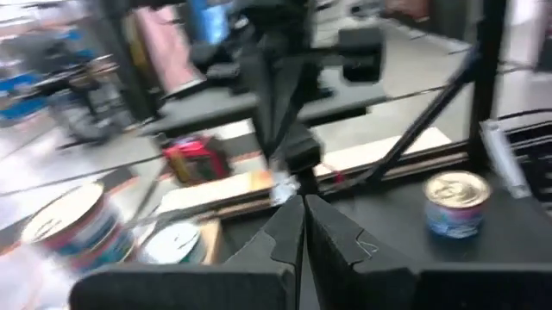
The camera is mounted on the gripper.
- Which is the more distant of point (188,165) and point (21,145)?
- point (21,145)
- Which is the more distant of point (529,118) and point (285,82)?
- point (529,118)
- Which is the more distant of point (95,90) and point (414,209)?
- point (95,90)
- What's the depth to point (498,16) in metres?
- about 0.436 meters
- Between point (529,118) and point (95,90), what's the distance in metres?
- about 4.581 meters
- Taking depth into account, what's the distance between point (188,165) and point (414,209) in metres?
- about 1.897 meters
